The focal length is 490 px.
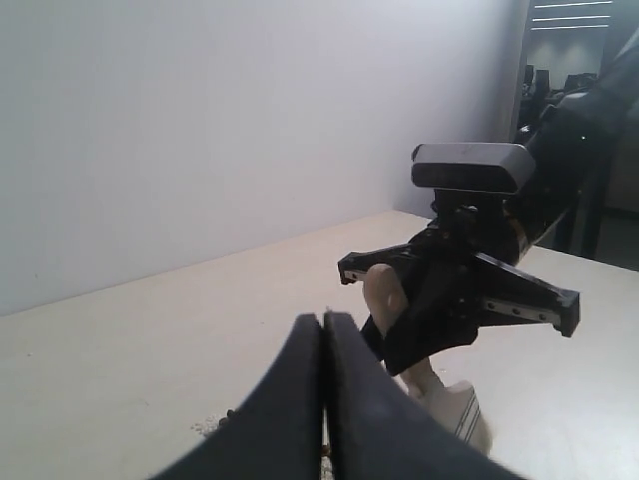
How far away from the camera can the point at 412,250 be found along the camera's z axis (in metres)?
0.332

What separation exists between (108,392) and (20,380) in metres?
0.099

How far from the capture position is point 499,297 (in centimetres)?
28.9

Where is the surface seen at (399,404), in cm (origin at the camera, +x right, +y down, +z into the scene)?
(1.3, 2.9, 7.8)

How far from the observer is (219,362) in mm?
531

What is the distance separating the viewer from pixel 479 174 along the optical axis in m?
0.289

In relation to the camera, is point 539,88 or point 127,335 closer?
point 127,335

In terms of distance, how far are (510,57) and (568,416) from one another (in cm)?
101.4

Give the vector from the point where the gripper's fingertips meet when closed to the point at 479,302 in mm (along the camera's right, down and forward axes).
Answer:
(96, 19, 177)

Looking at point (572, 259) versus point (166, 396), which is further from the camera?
point (572, 259)

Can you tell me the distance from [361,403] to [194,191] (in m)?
0.717

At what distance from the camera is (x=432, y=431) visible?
0.228ft

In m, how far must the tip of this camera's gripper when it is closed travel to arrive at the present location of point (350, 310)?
0.536

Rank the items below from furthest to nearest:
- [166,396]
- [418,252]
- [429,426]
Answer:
[166,396] > [418,252] > [429,426]

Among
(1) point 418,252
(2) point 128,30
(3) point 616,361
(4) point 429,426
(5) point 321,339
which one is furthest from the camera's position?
(2) point 128,30

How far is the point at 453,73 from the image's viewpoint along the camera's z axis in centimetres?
111.0

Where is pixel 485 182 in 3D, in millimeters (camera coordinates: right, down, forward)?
(98, -21, 289)

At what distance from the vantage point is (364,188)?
1.022m

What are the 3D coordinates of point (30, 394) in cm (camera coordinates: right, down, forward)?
(-27.8, 17.1, 48.1)

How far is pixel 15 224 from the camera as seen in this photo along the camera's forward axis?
61.7 centimetres

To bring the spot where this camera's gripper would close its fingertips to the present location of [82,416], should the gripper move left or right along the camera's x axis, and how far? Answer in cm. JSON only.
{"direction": "left", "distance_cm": 21.5}

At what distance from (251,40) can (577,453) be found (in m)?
0.661

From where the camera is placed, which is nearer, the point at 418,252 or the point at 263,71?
the point at 418,252

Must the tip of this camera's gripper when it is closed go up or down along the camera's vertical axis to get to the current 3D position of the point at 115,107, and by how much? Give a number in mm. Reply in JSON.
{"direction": "up", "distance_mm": 177}

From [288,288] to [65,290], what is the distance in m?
0.304

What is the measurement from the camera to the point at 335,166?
0.948m

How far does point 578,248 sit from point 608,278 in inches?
22.37
